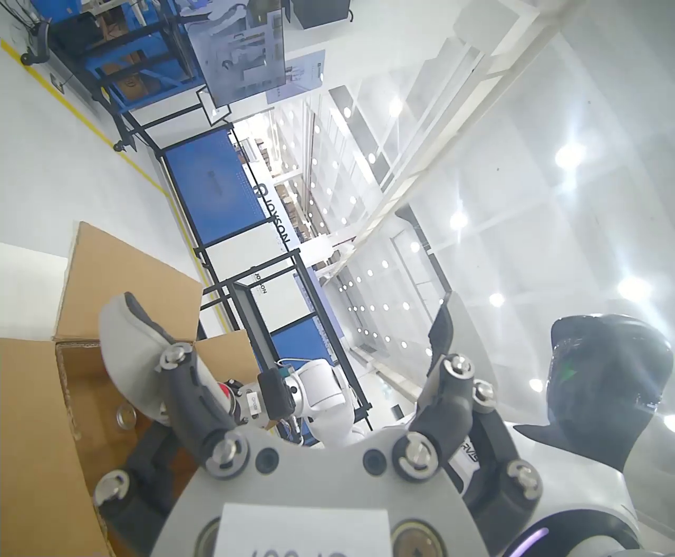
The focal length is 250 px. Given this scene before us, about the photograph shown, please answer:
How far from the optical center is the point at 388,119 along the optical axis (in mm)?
4681

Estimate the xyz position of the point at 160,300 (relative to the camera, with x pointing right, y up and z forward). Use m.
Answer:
(-0.246, -0.027, 0.377)

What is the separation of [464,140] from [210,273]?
16.089 ft

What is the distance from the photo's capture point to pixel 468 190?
452.1cm

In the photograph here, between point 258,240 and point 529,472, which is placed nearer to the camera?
point 529,472

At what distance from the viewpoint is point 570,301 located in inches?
150.40

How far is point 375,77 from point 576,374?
5374 mm

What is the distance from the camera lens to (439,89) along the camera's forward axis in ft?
13.654

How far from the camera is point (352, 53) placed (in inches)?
127.12

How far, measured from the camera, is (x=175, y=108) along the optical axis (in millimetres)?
2796

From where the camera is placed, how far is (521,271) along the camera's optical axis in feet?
13.464

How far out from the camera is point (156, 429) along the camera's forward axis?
8.0cm

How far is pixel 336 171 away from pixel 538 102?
370.6 cm

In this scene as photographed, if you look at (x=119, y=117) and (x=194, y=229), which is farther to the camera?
(x=194, y=229)

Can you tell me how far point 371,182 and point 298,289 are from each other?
136.48 inches

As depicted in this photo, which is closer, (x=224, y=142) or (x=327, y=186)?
(x=224, y=142)

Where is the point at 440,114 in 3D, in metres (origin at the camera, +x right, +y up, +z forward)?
(2.002, 2.873, 4.167)
